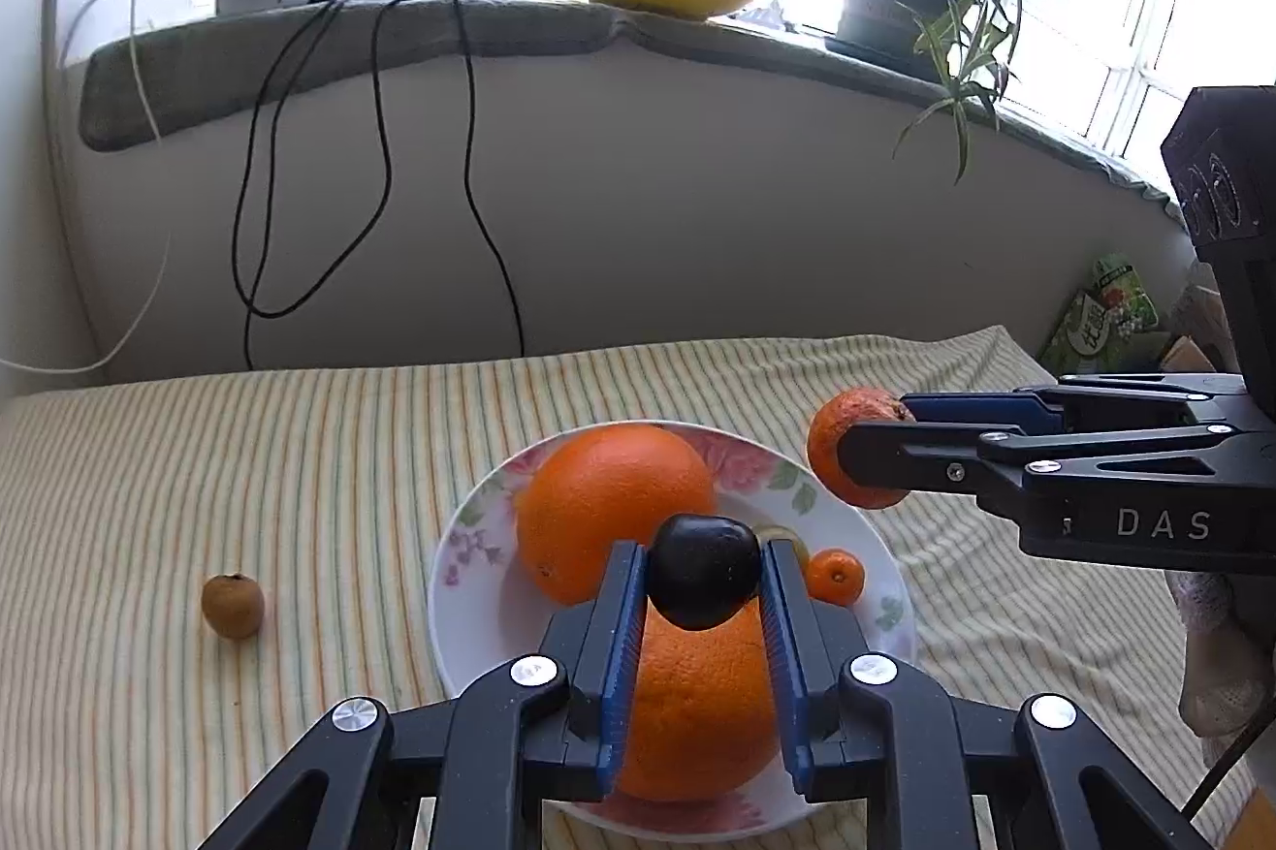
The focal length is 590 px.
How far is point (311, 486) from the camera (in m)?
0.230
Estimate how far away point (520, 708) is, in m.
0.070
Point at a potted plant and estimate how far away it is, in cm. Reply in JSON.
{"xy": [916, 2], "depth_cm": 41.9}
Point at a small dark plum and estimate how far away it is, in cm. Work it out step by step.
Location: (704, 570)
Opposite edges: (700, 631), (707, 514)
Apparent size = √((707 − 700)² + (631 − 514)²) = 117 px
Actual size ≈ 2.4 cm
Depth = focal length × actual size ÷ apparent size = 590 × 2.4 ÷ 117 = 12.1 cm
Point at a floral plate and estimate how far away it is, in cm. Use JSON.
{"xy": [466, 550], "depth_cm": 20.0}
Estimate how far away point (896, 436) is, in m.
0.157
